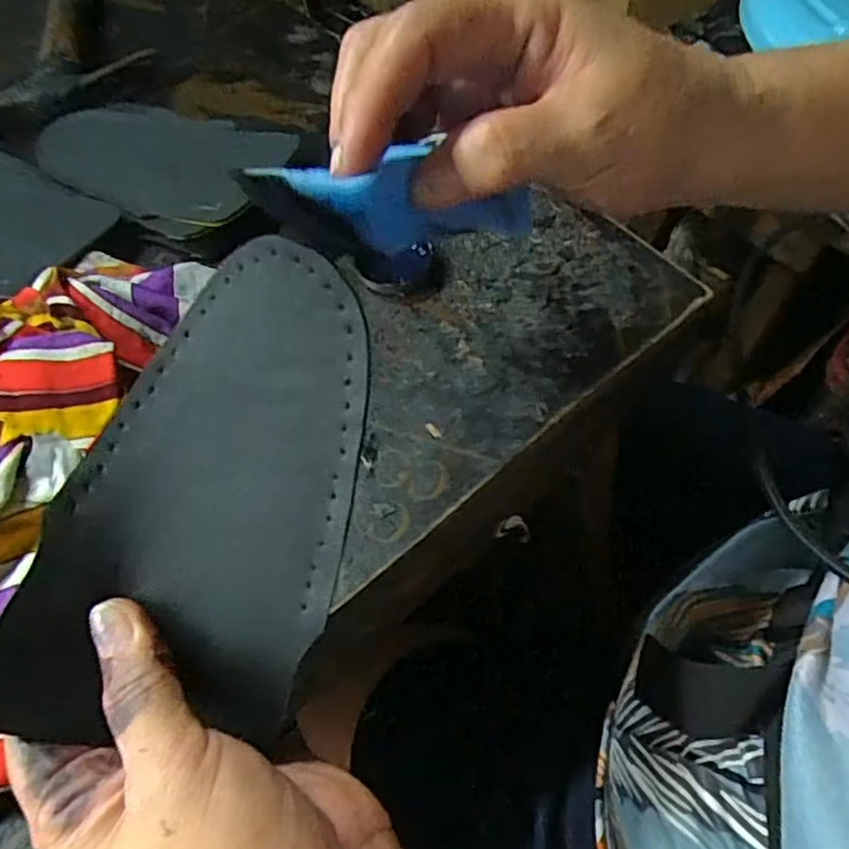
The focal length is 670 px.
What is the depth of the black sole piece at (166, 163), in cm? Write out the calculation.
Edges: (56, 121), (285, 164)
True size ~ 13.8 cm
Size in pixels = sqrt((285 - 56)**2 + (164 - 121)**2) = 233 px
Depth = focal length * true size / size in pixels = 670 * 13.8 / 233 = 39.7 cm
